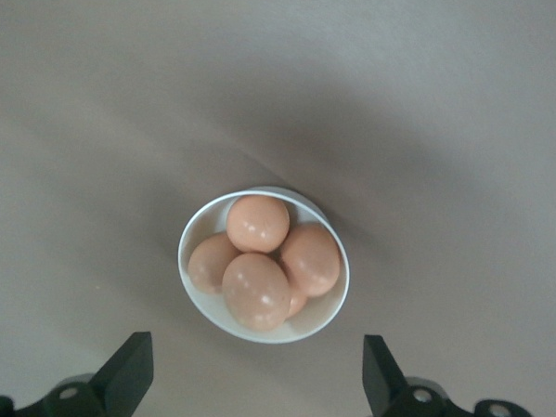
Straight-line distance, the surface at (49,416) to the surface at (522,336): 32.0cm.
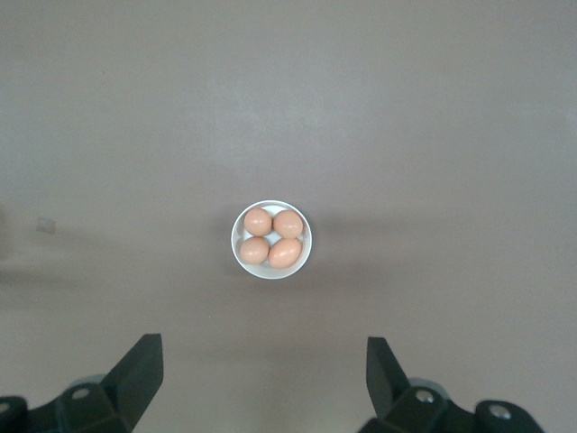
Straight-line distance, the surface at (136,113) to the surface at (174,31): 13.4cm.
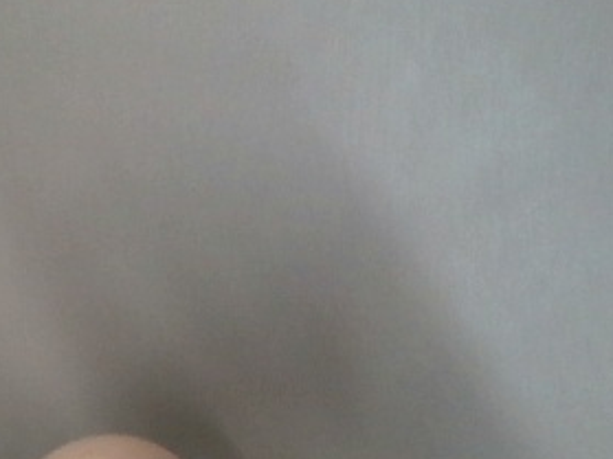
Straight-line distance, the surface at (581,93) to the surface at (387,9): 6.4cm.
